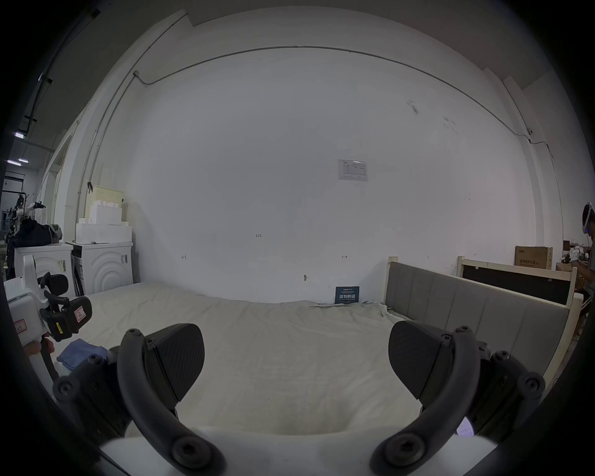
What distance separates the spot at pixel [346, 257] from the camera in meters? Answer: 1.2 metres
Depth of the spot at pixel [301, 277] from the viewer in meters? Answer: 1.2 metres
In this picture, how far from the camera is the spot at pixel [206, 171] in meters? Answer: 1.2 metres
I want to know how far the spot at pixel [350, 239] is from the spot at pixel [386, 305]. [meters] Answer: 0.5 metres
